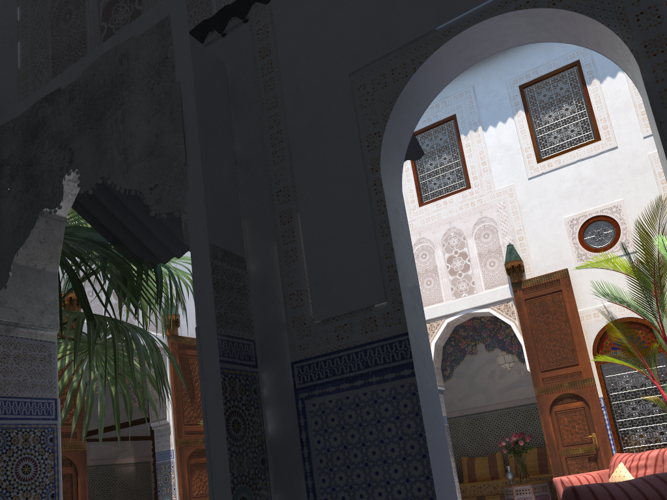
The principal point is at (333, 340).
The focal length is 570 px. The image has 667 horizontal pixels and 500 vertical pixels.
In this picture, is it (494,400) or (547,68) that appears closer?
(547,68)

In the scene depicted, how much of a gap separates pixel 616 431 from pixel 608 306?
48.0 inches

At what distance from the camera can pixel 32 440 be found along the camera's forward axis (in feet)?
7.55

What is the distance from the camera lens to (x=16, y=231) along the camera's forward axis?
88.3 inches

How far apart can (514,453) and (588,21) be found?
6.04 metres

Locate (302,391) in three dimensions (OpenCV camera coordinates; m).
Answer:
(-0.10, 0.16, 1.80)

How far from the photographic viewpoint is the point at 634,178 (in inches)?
223

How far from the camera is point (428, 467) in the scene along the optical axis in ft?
5.11

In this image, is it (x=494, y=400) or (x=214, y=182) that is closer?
(x=214, y=182)

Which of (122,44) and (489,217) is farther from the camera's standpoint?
(489,217)

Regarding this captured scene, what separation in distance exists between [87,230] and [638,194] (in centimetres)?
506

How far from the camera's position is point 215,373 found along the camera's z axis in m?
1.62

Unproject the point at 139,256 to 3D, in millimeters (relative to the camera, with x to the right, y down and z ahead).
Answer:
(-1099, -476, 3236)

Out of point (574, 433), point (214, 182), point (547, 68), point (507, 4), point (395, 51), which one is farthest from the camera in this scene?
point (547, 68)

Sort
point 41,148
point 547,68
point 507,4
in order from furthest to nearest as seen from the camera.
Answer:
1. point 547,68
2. point 41,148
3. point 507,4

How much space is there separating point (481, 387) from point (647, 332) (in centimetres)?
324

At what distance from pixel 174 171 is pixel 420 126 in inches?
227

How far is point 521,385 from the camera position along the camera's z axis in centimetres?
820

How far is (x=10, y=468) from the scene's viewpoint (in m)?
2.20

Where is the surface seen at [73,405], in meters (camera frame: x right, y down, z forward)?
(-2.27, 0.58, 4.99)

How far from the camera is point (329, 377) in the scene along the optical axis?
176cm

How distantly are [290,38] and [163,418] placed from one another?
4745 millimetres

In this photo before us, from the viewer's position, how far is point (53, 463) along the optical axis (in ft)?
7.73
